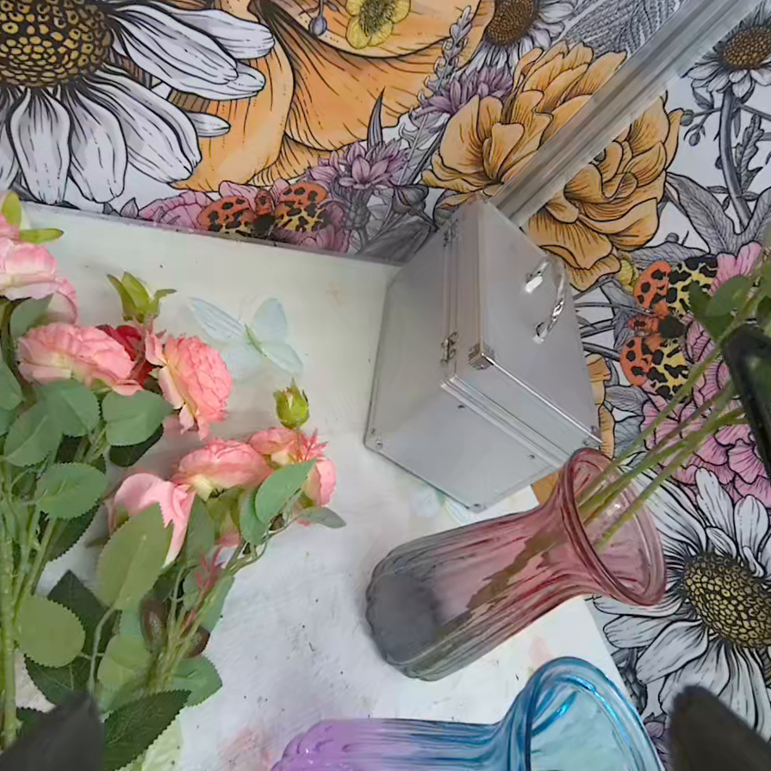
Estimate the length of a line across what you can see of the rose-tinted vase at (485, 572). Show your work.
Actual size ≈ 22.8 cm
Opposite edges: (366, 613), (648, 516)
Size in the image = √((648 − 366)² + (613 − 516)²) = 298 px
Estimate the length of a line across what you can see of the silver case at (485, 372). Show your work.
Actual size ≈ 27.3 cm
Opposite edges: (405, 468), (565, 279)
Size in the image = √((565 − 405)² + (468 − 279)²) = 248 px
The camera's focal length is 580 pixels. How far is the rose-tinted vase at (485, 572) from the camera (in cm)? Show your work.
Distance from the camera = focal length × actual size ÷ size in the image = 580 × 22.8 ÷ 298 = 44.4 cm
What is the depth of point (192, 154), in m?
0.513
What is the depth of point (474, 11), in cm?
50.9
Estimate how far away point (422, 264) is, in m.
0.672
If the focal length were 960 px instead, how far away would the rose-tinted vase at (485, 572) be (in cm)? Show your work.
Distance from the camera = focal length × actual size ÷ size in the image = 960 × 22.8 ÷ 298 = 73.4 cm
